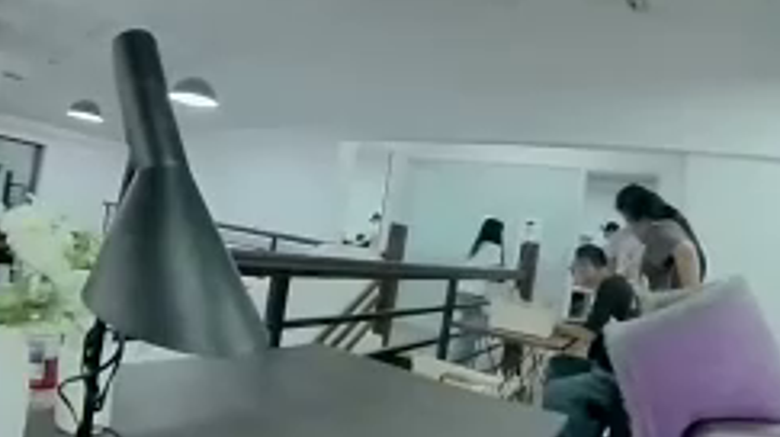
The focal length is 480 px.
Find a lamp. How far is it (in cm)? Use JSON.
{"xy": [165, 284], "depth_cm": 31.3}
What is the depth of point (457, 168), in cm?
516.8
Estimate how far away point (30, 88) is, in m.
5.34
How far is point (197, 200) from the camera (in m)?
0.37
